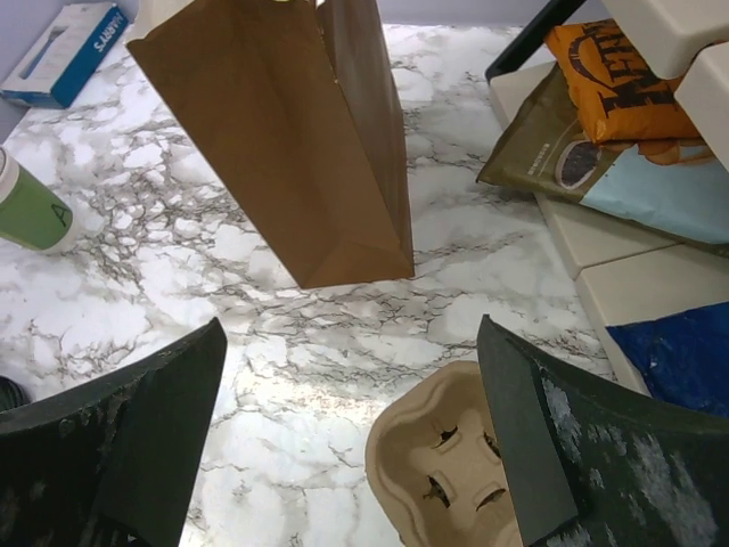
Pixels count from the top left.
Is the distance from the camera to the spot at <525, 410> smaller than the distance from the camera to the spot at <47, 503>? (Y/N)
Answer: N.
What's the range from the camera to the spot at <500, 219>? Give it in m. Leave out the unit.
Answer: 0.42
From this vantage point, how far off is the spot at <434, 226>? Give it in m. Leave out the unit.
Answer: 0.43
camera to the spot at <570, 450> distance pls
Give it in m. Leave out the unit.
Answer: 0.08
